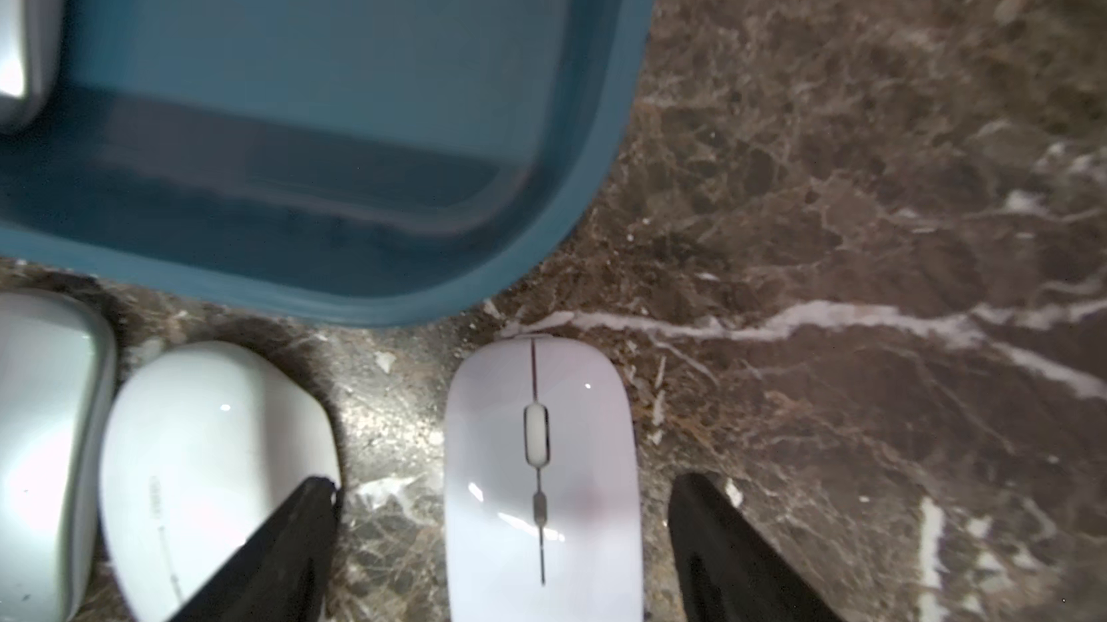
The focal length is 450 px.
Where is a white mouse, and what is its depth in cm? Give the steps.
Location: (543, 536)
Endpoints: (444, 493), (637, 490)
Size in pixels = √((637 - 444)² + (493 - 490)²) = 193 px
Physical size ≈ 5.6 cm
Depth = focal length · physical size / size in pixels = 450 · 5.6 / 193 = 13.1 cm
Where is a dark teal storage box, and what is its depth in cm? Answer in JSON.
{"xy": [325, 136], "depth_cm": 14.9}
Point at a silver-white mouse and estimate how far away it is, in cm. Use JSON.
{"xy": [18, 386], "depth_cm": 14.3}
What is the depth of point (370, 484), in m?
0.155
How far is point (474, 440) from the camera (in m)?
0.133
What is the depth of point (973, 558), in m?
0.140
